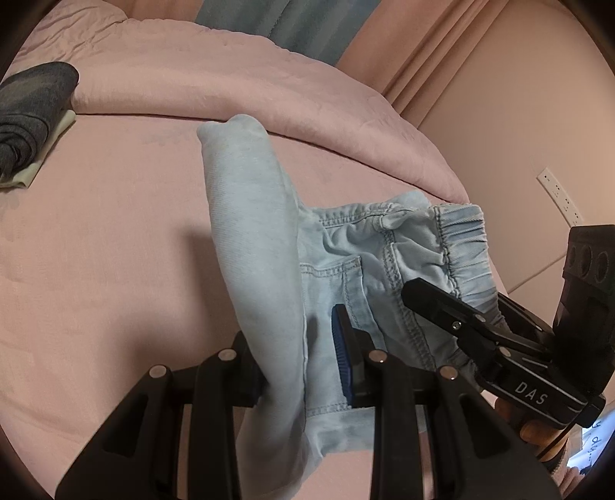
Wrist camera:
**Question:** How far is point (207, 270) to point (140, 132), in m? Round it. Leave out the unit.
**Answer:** 0.25

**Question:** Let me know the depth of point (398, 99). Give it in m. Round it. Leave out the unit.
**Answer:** 1.13

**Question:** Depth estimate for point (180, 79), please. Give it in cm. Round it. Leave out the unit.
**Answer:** 28

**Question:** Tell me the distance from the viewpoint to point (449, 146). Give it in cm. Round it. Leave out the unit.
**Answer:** 110

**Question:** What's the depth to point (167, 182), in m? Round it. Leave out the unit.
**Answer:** 0.22

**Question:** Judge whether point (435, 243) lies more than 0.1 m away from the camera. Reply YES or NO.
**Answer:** YES.

